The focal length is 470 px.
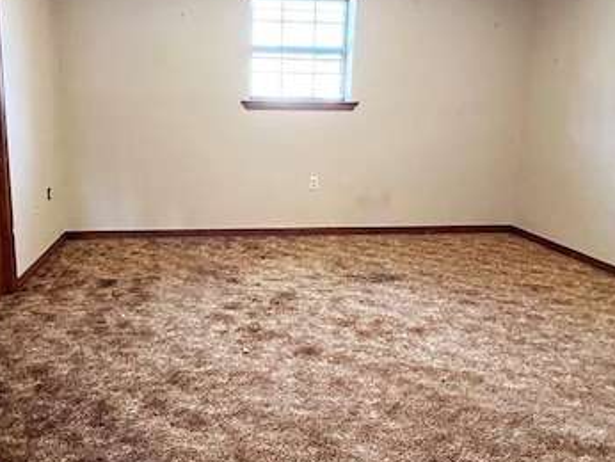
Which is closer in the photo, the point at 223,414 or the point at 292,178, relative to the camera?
the point at 223,414

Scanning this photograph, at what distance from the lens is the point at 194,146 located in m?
3.73

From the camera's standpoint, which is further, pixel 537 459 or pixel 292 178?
pixel 292 178

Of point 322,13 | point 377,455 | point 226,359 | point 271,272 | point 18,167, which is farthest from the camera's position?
point 322,13

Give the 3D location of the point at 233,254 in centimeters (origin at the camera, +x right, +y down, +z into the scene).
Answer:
(-57, 16, 353)

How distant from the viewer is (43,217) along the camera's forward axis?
3.09m

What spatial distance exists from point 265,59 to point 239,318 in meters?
2.25

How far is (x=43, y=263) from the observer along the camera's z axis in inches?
121

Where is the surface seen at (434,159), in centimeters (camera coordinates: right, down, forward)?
(106, -65, 425)

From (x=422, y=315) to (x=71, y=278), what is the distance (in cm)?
211

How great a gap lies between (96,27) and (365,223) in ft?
8.99

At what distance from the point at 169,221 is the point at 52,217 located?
93cm

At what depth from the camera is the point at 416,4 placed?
12.6ft

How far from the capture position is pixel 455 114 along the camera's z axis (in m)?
4.18

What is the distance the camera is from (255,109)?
12.3 feet

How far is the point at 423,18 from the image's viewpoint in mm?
3902

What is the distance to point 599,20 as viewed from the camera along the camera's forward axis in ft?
11.5

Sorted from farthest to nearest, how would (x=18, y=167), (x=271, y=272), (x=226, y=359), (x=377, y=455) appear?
(x=271, y=272), (x=18, y=167), (x=226, y=359), (x=377, y=455)

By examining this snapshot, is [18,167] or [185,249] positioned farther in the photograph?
[185,249]

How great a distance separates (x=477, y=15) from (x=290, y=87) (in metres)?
1.65

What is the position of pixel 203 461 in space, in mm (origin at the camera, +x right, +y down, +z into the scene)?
(-343, 713, 1565)

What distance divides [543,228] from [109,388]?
3621mm

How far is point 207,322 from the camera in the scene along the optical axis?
2475mm
